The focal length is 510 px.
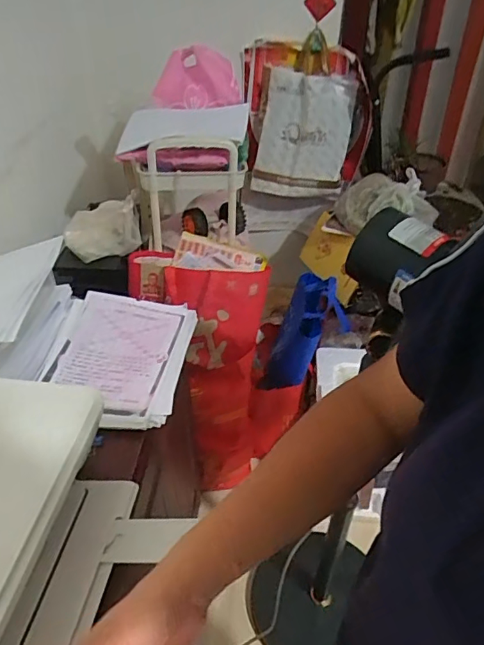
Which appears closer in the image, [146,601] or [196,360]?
[146,601]

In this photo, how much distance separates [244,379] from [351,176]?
0.78 metres

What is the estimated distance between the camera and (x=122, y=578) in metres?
0.64

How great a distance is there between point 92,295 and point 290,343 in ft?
2.04

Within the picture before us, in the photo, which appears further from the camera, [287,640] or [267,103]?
[267,103]

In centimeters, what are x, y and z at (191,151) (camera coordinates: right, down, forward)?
(-11.2, -37.8, 112.2)

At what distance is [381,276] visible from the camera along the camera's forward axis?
0.70 meters

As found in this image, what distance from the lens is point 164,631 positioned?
1.126 feet

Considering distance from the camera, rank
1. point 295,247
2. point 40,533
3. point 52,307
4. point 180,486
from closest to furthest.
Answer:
point 40,533 < point 52,307 < point 180,486 < point 295,247

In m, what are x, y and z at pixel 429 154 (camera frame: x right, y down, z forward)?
(0.958, -0.857, 2.594)

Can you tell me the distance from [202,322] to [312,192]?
70.8 cm

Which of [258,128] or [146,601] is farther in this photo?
[258,128]

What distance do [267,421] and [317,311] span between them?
353mm

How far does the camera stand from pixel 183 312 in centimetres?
106.1

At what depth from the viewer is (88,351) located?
968 mm

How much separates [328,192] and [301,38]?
0.45 m

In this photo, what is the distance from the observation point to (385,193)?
4.942 feet

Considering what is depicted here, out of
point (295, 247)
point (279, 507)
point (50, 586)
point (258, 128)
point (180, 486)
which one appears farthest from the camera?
point (295, 247)

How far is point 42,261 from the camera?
99.8 cm

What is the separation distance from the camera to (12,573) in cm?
51.6

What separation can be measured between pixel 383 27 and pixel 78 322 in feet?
7.08

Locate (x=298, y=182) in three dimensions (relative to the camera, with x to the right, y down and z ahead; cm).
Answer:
(18.2, -45.6, 165.6)

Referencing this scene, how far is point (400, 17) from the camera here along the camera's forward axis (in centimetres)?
240.5
